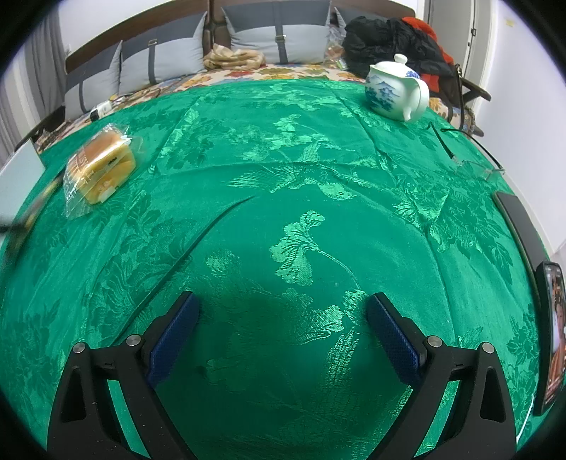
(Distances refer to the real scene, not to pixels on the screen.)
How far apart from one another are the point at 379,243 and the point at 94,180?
244mm

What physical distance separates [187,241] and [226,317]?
58 millimetres

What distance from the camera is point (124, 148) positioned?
15.9 cm

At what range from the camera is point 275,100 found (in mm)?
290

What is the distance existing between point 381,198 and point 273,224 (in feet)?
0.288

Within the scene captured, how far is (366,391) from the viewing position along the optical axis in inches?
3.20

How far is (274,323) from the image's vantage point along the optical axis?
0.348 feet

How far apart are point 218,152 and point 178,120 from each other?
139 mm

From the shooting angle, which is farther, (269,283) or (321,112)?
(321,112)

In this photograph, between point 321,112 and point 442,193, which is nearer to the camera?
point 442,193

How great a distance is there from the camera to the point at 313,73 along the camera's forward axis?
0.715 metres

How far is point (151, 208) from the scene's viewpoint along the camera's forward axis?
0.511ft

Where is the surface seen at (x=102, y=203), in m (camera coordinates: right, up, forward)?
(-0.179, 0.032, 0.165)

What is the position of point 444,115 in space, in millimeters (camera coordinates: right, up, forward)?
(722, 524, 644)

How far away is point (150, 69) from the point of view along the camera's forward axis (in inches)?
29.44

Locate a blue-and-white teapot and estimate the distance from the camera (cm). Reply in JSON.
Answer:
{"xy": [394, 94], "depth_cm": 22.3}

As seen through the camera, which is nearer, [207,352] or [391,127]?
[207,352]

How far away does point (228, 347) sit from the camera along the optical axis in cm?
9.8
